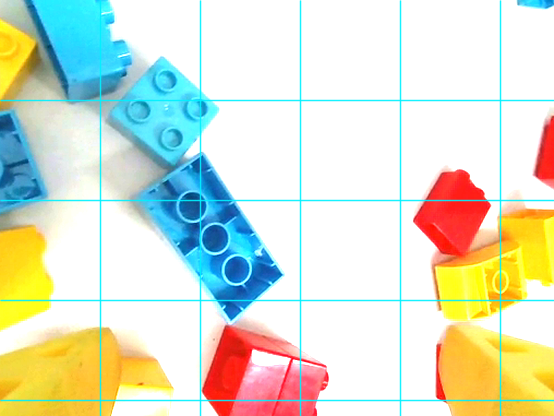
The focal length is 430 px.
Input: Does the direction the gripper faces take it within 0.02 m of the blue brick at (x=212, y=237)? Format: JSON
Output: {"answer": false}
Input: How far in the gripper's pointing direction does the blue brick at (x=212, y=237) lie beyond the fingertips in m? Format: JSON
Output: {"answer_m": 0.083}
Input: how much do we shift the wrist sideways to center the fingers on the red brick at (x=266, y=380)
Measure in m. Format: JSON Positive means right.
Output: {"right_m": -0.004}
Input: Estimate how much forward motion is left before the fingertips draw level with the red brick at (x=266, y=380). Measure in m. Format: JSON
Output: {"answer_m": 0.051}
